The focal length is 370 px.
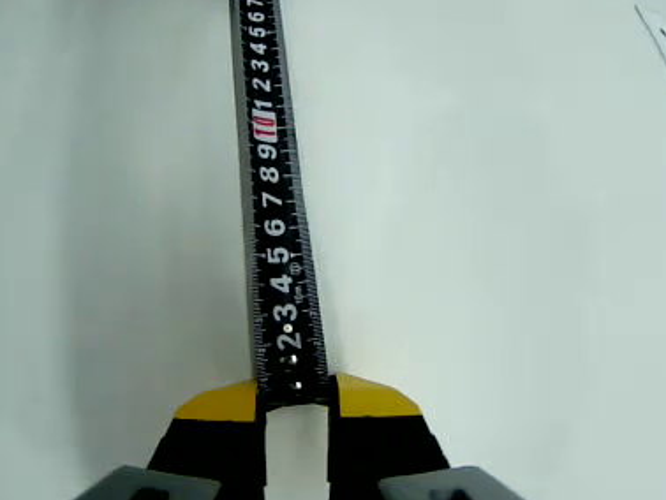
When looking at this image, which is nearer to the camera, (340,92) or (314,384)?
(314,384)

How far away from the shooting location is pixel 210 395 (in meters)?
0.094

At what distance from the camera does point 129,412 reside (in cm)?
12.3

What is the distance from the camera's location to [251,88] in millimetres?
137

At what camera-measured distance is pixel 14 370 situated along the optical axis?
0.392 feet

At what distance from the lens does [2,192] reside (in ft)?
0.426

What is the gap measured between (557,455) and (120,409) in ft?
0.629

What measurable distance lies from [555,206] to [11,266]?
253mm

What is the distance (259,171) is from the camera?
132mm

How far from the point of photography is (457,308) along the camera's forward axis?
5.43 inches

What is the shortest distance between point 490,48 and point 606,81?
3.41 inches

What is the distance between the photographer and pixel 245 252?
13.4cm

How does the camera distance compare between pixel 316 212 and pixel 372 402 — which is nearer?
pixel 372 402

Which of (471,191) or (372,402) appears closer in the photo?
(372,402)

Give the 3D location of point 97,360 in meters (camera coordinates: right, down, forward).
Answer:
(-0.093, 0.048, 0.125)

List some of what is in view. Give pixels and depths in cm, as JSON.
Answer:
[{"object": "blade", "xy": [268, 175], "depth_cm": 13.2}]

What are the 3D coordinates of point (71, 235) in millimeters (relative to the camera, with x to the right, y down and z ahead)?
(-111, -3, 131)

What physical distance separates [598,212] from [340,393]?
0.148 meters
